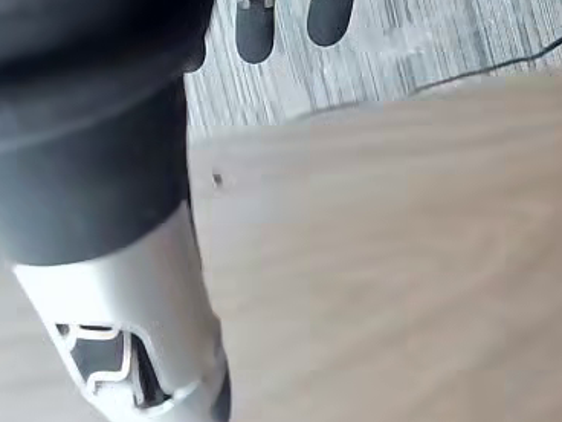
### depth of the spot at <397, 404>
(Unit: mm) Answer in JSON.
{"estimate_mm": 309}

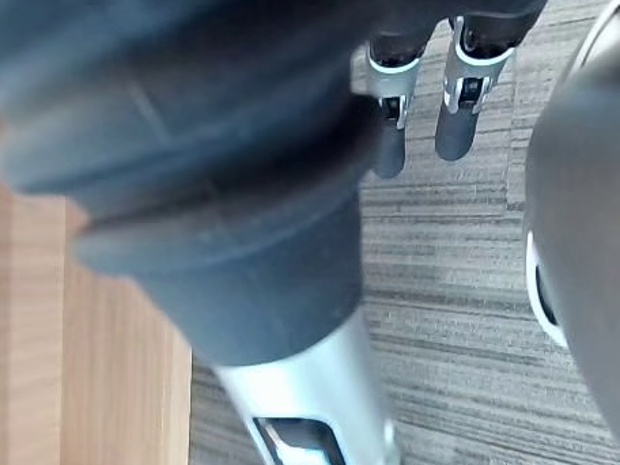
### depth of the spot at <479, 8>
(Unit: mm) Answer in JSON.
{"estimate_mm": 63}

